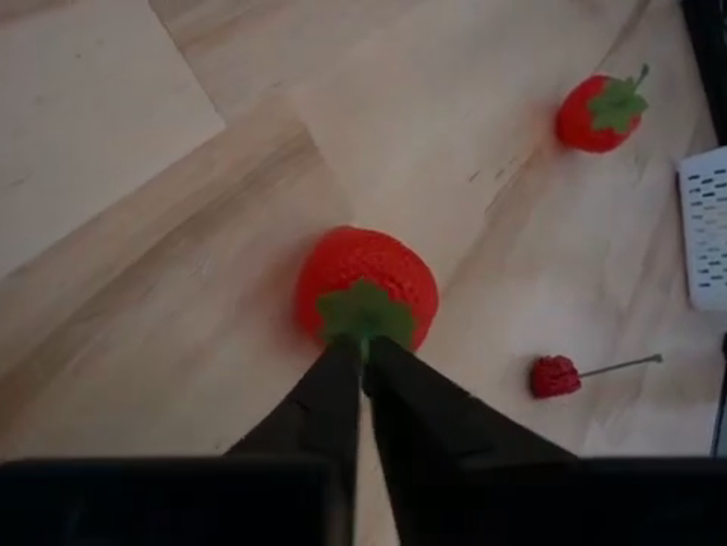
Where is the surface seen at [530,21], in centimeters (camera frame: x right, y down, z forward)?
(9.1, -13.8, 27.9)

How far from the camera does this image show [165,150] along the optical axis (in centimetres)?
12.5

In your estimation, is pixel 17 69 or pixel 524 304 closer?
pixel 17 69

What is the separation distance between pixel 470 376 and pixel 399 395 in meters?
0.138

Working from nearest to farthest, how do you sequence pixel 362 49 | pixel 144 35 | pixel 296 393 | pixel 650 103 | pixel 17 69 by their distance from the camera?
1. pixel 296 393
2. pixel 17 69
3. pixel 144 35
4. pixel 362 49
5. pixel 650 103

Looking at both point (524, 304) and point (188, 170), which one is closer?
point (188, 170)

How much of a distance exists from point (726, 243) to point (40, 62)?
0.474 meters

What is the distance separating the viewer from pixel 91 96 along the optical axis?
11.2 centimetres

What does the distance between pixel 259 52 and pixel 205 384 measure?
10.0 centimetres

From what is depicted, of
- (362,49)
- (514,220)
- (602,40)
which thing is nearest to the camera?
(362,49)

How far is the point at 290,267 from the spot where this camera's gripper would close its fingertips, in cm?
5.0

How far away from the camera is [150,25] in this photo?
0.125 meters

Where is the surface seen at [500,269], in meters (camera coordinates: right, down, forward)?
(0.062, -0.002, 0.233)

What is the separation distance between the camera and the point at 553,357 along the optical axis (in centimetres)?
24.5

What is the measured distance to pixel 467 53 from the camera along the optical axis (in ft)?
0.758

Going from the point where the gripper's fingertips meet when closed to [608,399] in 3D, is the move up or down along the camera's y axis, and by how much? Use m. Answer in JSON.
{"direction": "down", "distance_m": 0.055}

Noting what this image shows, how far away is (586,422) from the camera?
0.282 m

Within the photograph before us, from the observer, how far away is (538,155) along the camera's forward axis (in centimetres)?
26.9

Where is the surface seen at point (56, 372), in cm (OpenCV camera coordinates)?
(-6.8, 2.2, 10.2)

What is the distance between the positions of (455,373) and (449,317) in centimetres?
2.3

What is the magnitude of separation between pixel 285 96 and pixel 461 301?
10.9 centimetres

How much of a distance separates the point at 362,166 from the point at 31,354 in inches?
4.66

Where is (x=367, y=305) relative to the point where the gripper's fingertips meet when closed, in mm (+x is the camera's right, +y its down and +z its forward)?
(1, -12, 14)

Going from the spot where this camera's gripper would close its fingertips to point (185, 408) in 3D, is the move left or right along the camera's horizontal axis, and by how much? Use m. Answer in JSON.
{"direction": "left", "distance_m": 0.046}

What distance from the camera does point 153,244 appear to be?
12.0cm

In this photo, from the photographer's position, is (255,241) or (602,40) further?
(602,40)

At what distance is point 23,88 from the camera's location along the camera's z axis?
10.2 cm
